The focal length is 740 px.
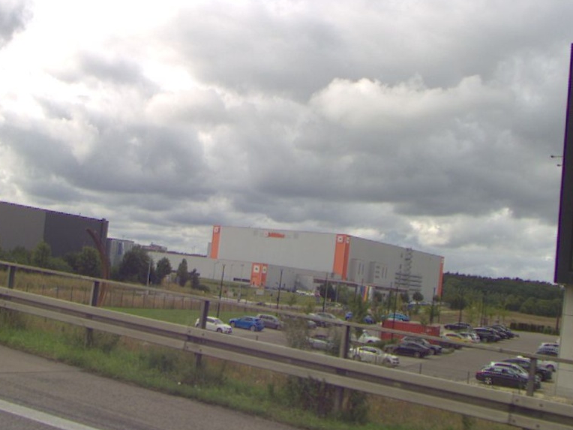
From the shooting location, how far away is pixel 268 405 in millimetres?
8600

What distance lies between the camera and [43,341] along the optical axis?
1048 cm

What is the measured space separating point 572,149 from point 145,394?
52.0m

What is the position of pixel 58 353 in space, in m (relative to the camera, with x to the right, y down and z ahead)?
(-3.25, 1.87, 10.10)

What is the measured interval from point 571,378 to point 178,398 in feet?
183

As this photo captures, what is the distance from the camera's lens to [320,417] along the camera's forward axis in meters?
8.36

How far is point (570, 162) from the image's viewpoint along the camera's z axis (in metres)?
55.5

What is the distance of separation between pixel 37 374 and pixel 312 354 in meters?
3.26

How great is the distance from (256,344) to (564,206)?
51156 mm

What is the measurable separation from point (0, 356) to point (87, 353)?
1.21 m

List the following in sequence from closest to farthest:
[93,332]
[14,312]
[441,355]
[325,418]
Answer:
[325,418] → [93,332] → [14,312] → [441,355]

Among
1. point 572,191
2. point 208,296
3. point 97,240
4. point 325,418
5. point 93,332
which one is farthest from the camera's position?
point 97,240

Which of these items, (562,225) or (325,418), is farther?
(562,225)

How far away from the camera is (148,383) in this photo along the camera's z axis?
8973 mm

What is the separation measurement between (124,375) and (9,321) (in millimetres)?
3304

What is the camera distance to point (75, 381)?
8.28 metres

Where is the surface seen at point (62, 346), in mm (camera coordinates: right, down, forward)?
(-3263, 1825, 10363)

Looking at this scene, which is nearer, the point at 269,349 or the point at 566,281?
the point at 269,349

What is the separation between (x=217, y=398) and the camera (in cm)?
862

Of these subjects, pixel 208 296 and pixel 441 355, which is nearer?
pixel 208 296

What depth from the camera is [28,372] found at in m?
8.25

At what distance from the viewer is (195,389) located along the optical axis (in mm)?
8821

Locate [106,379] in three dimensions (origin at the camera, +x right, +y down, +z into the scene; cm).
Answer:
(-224, 195, 890)
